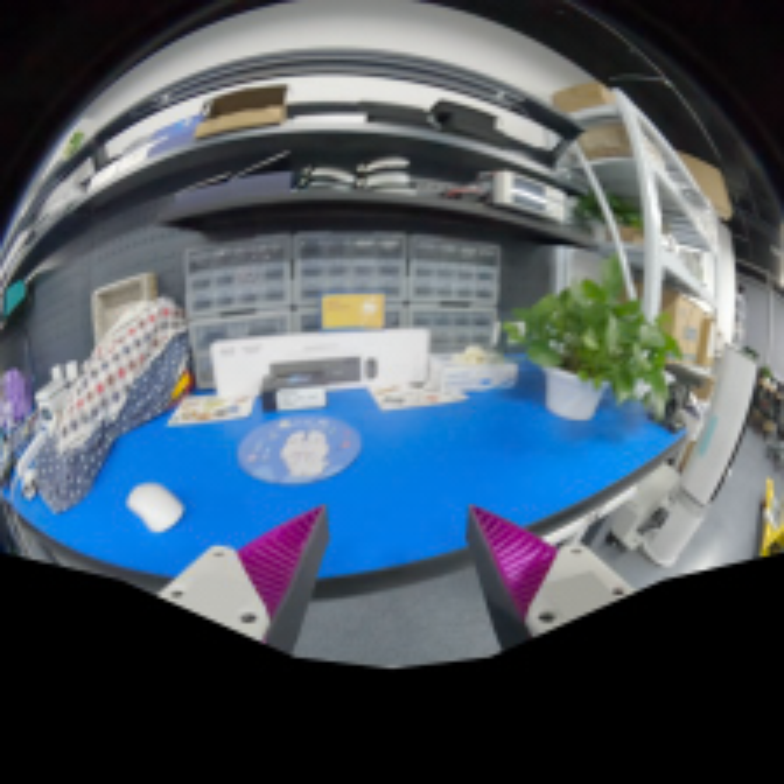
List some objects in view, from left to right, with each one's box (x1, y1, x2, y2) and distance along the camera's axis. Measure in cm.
1. white computer mouse: [126, 483, 186, 532]; 29.6 cm
2. round mouse pad: [238, 416, 360, 483]; 49.8 cm
3. yellow card: [322, 294, 385, 329]; 67.2 cm
4. green potted plant: [504, 256, 682, 420]; 48.4 cm

